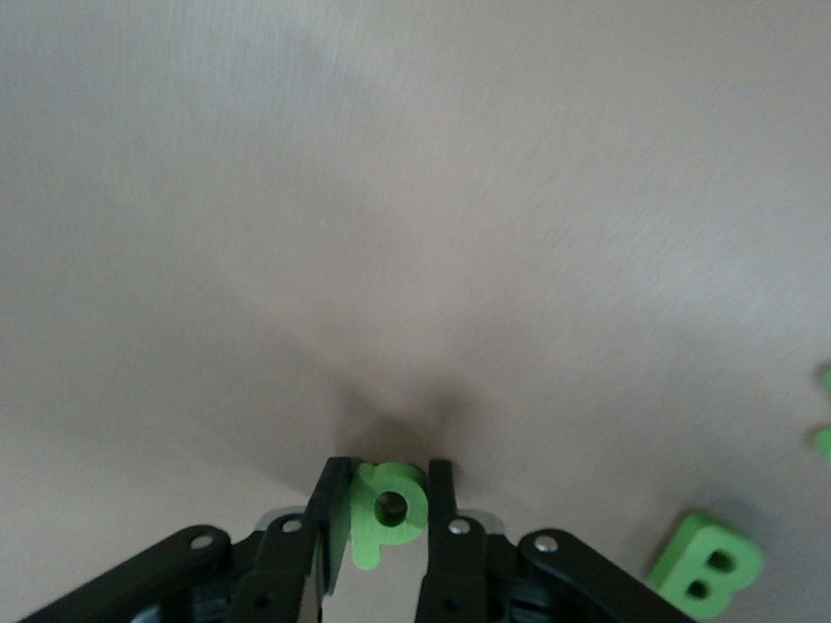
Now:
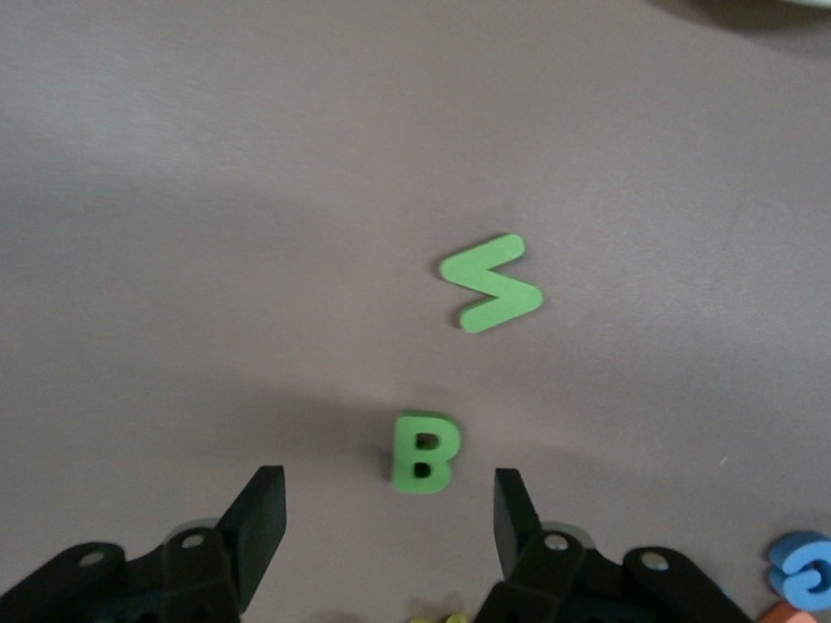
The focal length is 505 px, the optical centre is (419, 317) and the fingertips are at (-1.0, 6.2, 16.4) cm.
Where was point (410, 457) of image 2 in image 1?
[693, 571]
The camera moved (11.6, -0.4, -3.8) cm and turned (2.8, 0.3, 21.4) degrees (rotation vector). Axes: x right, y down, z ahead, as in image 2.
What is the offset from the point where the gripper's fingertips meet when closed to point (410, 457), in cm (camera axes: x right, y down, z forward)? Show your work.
In image 1: (693, 571)
Lens distortion: small
With the camera's turn undone = (693, 571) rotated by (-2.8, -0.3, -21.4) degrees = (775, 481)
Shift in x = 775 - 410 = 365 px
Pixels from centre = 775 - 419 = 356 px
Depth = (focal length × move right - pixels from centre × move ahead) / shift = (505 × 11.6 - 356 × (-3.8)) / 365 = (5858 - (-1352.8)) / 365 = 7210.8 / 365 = 19.8 cm
Right of the camera = (x - centre x) × depth / focal length = (410 - 419) × 19.8 / 505 = -0.4 cm
Down from the camera = (y - centre y) × depth / focal length = (457 - 317) × 19.8 / 505 = 5.5 cm
Offset = (right, down, depth) - fingertips = (-0.4, 5.5, 19.8) - (-1.0, 6.2, 16.4) = (0.6, -0.7, 3.4) cm
Would closing now pinch that exact spot? no
